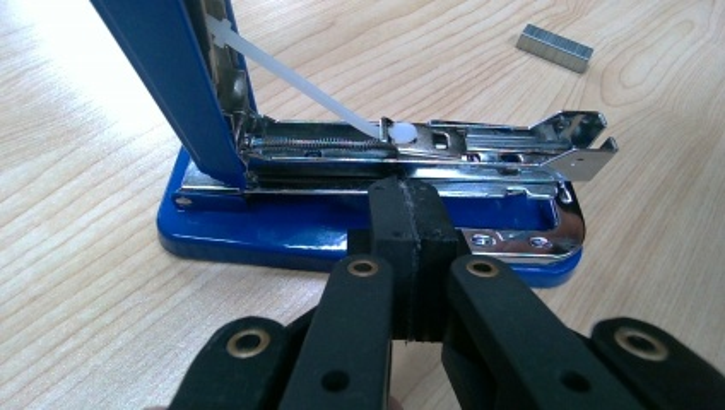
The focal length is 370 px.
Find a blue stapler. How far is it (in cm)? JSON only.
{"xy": [265, 202], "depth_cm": 11.2}
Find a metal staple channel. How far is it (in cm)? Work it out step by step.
Pixel: (559, 50)
Opposite edges: (522, 35), (587, 61)
Size in pixels = √((587 − 522)² + (61 − 35)²) = 70 px
Real size ≈ 3.5 cm
Distance = focal length × real size / size in pixels = 370 × 3.5 / 70 = 18.5 cm
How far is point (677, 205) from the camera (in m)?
0.145
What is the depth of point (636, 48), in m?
0.208
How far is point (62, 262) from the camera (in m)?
0.110
